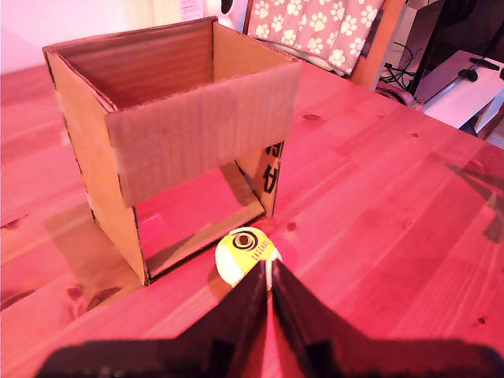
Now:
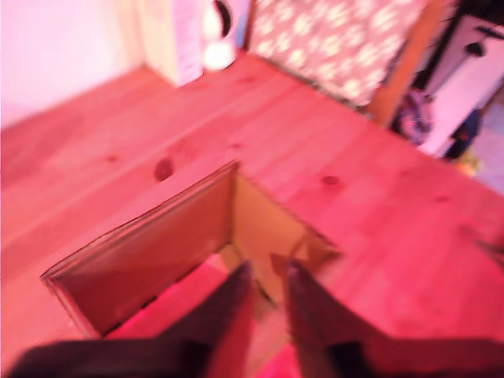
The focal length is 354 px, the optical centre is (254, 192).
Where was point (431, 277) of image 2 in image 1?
[401, 184]
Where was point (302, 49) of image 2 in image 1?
[294, 28]
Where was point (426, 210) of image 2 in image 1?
[400, 141]
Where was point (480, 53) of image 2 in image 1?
[472, 79]
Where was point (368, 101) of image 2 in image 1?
[352, 69]
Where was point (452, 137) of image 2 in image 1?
hidden
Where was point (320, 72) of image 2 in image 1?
[310, 47]
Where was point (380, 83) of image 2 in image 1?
[361, 51]
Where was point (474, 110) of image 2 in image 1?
[467, 124]
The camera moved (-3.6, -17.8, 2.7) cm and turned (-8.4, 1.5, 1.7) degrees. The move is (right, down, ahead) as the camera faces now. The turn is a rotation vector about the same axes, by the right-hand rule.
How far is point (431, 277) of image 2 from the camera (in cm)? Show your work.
Match in image 1: (401, 184)
Lens distortion: small
Corrected for the turn = (401, 184) rotated by (8.4, -1.5, -1.7) degrees = (391, 128)
Shift in y = 128 - 277 = -149 px
Pixels from centre = 128 - 192 = -64 px
Depth = (focal length × move down - pixels from centre × move ahead) / shift = (354 × (-17.8) - (-64) × 2.7) / (-149) = (-6301.2 - (-172.8)) / (-149) = -6128.4 / (-149) = 41.1 cm
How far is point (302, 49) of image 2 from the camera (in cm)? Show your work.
Match in image 1: (294, 28)
Lens distortion: small
Corrected for the turn = (294, 28) rotated by (8.4, -1.5, -1.7) degrees = (282, -41)
Shift in y = -41 - 49 = -90 px
Pixels from centre = -41 - 192 = -233 px
Depth = (focal length × move down - pixels from centre × move ahead) / shift = (354 × (-17.8) - (-233) × 2.7) / (-90) = (-6301.2 - (-629.1)) / (-90) = -5672.1 / (-90) = 63.0 cm
